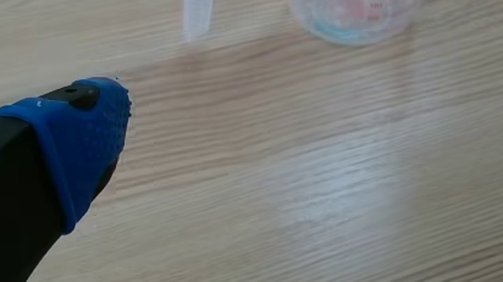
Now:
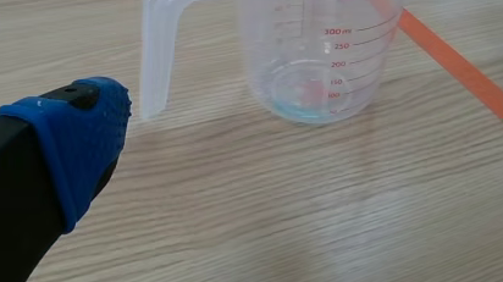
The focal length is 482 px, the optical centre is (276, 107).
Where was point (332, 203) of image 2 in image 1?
[367, 123]
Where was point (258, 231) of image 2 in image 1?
[297, 148]
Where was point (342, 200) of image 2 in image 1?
[377, 121]
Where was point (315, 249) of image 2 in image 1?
[349, 166]
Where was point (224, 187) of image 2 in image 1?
[265, 106]
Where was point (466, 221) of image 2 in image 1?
[496, 143]
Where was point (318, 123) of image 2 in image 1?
[357, 44]
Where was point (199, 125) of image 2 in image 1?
[242, 44]
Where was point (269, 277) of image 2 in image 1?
[306, 190]
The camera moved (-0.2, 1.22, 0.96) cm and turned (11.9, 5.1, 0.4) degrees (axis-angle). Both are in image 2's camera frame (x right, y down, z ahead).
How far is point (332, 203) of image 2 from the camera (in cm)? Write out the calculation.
Same point in image 1: (367, 123)
Lens distortion: small
Without the rotation = (367, 123) rotated by (-11.9, -5.1, -0.4) degrees = (325, 224)
Disparity in y = 224 - 203 = 21 px
Pixels from centre = 224 - 107 = 117 px
Depth = (focal length * move down - pixels from centre * move ahead) / disparity = (482 * 1.22 - 117 * 0.96) / 21 = (588.04 - 112.32) / 21 = 475.72 / 21 = 22.7 cm
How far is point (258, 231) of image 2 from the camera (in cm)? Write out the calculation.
Same point in image 1: (297, 148)
Lens distortion: small
Without the rotation = (297, 148) rotated by (-11.9, -5.1, -0.4) degrees = (255, 252)
Disparity in y = 252 - 231 = 21 px
Pixels from centre = 252 - 107 = 145 px
Depth = (focal length * move down - pixels from centre * move ahead) / disparity = (482 * 1.22 - 145 * 0.96) / 21 = (588.04 - 139.2) / 21 = 448.84 / 21 = 21.4 cm
